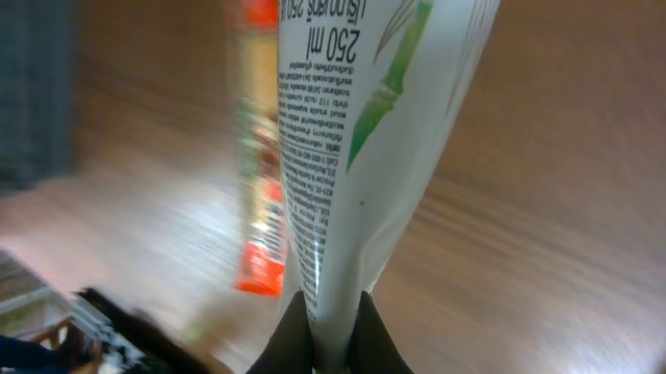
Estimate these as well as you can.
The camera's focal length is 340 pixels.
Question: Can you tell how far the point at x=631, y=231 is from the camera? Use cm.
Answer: The point at x=631, y=231 appears at a camera distance of 21.7 centimeters.

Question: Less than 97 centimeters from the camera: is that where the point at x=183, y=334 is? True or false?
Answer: True.

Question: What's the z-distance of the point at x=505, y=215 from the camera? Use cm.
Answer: The point at x=505, y=215 sits 25.0 centimeters from the camera.

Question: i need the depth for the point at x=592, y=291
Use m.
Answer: The z-distance from the camera to the point at x=592, y=291 is 0.232 meters.

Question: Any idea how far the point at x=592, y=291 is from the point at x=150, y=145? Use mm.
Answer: The vector from the point at x=592, y=291 to the point at x=150, y=145 has a length of 464 millimeters.

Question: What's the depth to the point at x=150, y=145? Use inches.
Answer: From where the picture was taken, the point at x=150, y=145 is about 16.5 inches away.

